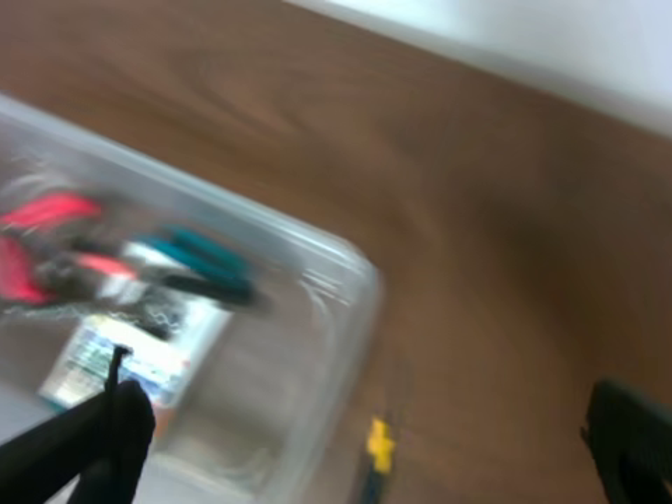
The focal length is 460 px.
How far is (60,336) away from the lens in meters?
0.348

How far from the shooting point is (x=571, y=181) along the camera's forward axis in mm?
364

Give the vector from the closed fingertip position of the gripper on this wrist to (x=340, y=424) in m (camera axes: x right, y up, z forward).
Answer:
(-0.002, -0.090, 0.232)

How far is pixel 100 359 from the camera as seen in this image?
341mm

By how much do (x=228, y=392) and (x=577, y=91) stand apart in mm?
380

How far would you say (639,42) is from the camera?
33.4 centimetres

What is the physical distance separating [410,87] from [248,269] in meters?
0.207

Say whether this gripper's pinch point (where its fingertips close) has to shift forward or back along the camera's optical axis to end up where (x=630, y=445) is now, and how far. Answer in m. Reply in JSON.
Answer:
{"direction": "back", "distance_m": 0.017}

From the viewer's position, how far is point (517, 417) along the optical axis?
1.058ft

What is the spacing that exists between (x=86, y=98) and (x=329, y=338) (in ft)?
0.950

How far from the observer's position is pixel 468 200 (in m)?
0.363

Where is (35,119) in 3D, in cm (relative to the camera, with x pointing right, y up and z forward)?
(-25.0, 11.1, 39.3)

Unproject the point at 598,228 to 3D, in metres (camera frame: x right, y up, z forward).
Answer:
(0.213, 0.019, 0.353)

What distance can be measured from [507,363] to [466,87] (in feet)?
0.767

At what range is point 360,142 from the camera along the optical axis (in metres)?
0.378

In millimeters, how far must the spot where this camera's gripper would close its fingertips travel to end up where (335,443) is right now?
251

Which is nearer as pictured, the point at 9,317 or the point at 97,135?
the point at 9,317

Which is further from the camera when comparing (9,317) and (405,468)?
(9,317)

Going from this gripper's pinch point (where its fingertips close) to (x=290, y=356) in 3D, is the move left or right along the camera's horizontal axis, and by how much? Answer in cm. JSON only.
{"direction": "left", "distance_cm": 3.9}

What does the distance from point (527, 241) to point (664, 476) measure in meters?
0.304

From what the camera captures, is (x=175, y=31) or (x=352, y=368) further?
(x=175, y=31)

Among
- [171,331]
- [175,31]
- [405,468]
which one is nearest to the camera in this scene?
[405,468]

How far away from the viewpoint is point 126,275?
14.01 inches

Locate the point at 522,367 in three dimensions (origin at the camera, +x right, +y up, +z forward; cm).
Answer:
(14.0, -8.6, 33.1)

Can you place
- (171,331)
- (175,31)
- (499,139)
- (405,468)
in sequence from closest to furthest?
1. (405,468)
2. (171,331)
3. (499,139)
4. (175,31)

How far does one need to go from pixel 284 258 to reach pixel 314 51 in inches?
7.41

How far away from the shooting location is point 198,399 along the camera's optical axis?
33.4 centimetres
